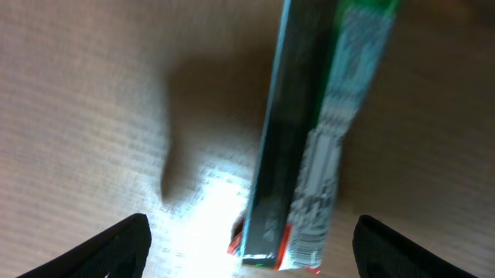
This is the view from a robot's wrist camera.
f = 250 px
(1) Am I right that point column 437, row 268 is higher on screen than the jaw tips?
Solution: No
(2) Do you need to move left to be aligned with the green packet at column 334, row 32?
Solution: No
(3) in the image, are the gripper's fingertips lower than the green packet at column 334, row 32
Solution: Yes
